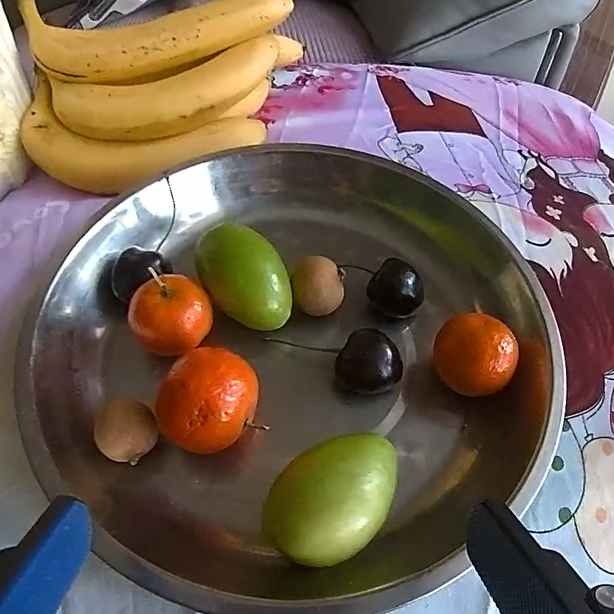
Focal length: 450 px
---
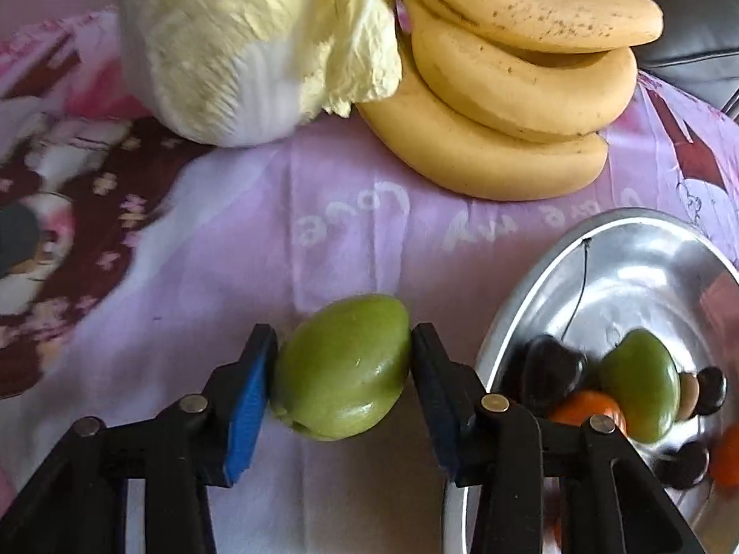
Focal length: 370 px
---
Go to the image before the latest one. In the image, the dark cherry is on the left.
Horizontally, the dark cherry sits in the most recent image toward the right.
